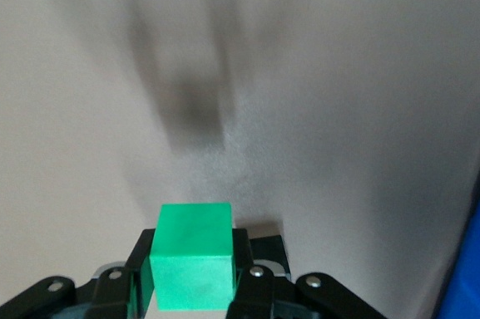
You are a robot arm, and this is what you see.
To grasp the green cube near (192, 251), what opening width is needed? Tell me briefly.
A gripper closing on the green cube near (192, 251) needs an opening of about 3.3 cm.
